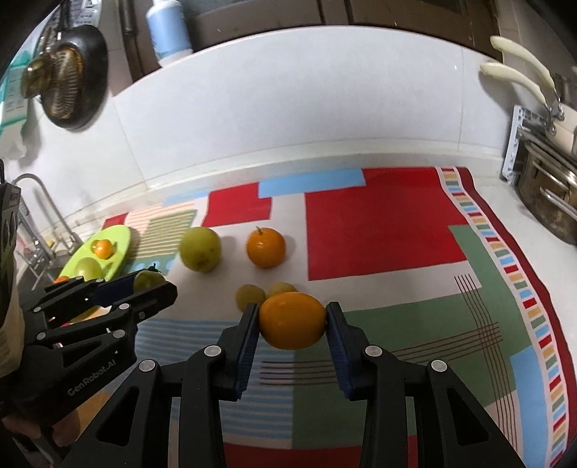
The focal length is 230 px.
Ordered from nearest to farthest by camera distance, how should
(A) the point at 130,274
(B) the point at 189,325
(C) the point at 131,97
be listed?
(A) the point at 130,274 → (B) the point at 189,325 → (C) the point at 131,97

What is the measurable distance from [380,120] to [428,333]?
299 mm

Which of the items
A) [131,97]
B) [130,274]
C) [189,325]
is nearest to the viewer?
[130,274]

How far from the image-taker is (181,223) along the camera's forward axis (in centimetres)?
32.8

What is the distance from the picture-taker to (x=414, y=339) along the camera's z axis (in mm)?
145

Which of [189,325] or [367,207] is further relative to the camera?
[367,207]

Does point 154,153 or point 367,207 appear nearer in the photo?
point 367,207

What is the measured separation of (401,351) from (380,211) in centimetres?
17.5

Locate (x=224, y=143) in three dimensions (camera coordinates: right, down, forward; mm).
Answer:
(-102, -147, 333)

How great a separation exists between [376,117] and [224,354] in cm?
35.3

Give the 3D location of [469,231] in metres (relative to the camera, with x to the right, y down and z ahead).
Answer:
(0.225, -0.006, 0.215)

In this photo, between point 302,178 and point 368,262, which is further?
point 302,178

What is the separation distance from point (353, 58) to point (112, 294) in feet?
1.258

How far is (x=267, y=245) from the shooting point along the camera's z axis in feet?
0.710

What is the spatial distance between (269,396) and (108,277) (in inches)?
10.53

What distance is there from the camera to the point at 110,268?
257mm

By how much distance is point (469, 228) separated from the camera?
22.0 cm

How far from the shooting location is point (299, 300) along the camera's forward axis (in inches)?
4.15

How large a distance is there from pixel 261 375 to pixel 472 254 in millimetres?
247

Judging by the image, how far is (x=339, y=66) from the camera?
9.75 inches

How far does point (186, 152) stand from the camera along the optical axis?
1.116ft

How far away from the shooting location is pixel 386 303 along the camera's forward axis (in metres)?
0.176

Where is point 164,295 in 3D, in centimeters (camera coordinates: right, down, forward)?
(-8.9, 4.3, 14.0)
